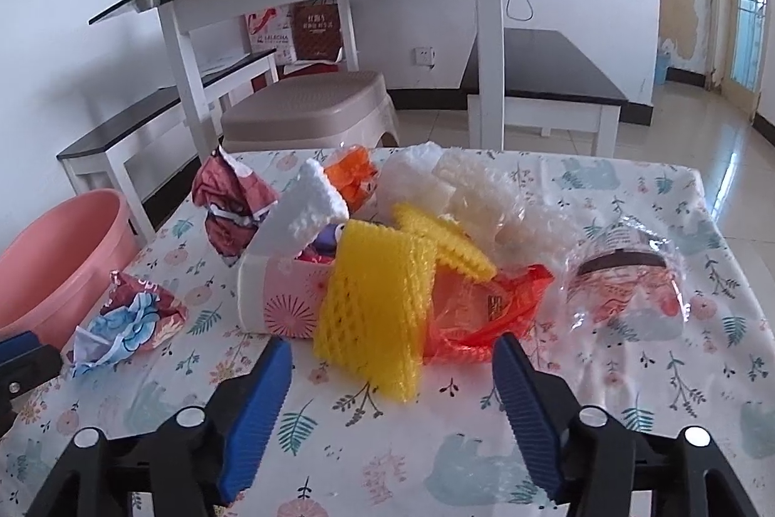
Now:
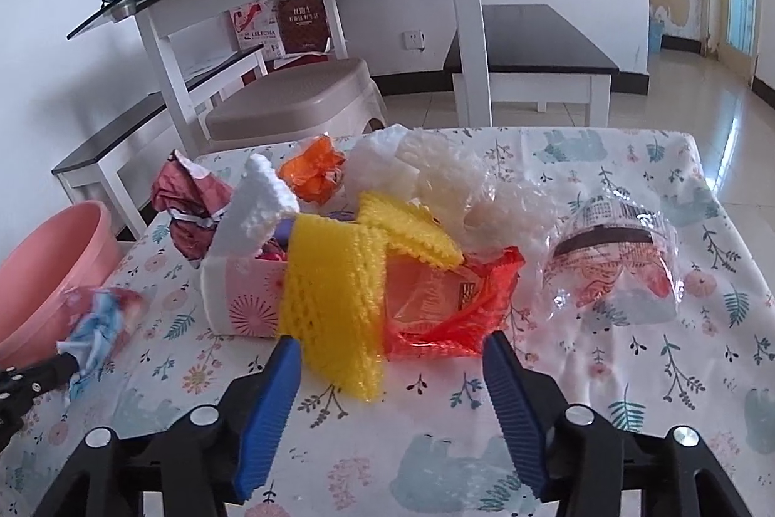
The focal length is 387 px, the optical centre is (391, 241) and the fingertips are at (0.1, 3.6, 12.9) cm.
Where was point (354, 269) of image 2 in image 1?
[407, 276]
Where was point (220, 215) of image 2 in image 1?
[262, 214]
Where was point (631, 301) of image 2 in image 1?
[640, 320]
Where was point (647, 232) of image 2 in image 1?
[661, 257]
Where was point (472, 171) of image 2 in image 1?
[505, 192]
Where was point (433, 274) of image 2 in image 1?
[463, 286]
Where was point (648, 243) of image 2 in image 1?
[662, 267]
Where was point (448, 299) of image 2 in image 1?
[478, 309]
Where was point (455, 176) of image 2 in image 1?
[490, 196]
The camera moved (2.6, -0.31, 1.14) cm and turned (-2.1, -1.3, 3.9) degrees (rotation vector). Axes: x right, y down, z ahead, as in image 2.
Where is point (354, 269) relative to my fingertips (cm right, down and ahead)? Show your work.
Same point in image 1: (407, 276)
Lens distortion: small
With the camera's turn undone = (407, 276) rotated by (2.1, 1.3, -3.9) degrees = (418, 260)
Parallax in x = 418 - 354 = 64 px
Pixels from centre = 418 - 391 = 27 px
Depth = (focal length × move right - pixels from centre × move ahead) / parallax = (387 × 2.6 - 27 × 1.14) / 64 = (1006.2 - 30.78) / 64 = 975.42 / 64 = 15.2 cm
Right of the camera = (x - centre x) × depth / focal length = (354 - 391) × 15.2 / 387 = -1.5 cm
Down from the camera = (y - centre y) × depth / focal length = (269 - 241) × 15.2 / 387 = 1.1 cm
From the fingertips = (right, down, depth) - fingertips = (-1.5, 1.1, 15.2) - (0.1, 3.6, 12.9) = (-1.6, -2.5, 2.3) cm
Between the fingers? no
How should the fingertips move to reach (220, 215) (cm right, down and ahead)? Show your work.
Same point in image 1: (262, 214)
Lens distortion: too large to triangulate
Estimated depth ≈ 20.7 cm
Right of the camera ≈ -9.9 cm
Down from the camera ≈ -1.5 cm
From the fingertips = (right, down, depth) - fingertips = (-9.9, -1.5, 20.7) - (0.1, 3.6, 12.9) = (-10.0, -5.1, 7.8) cm
Between the fingers? no
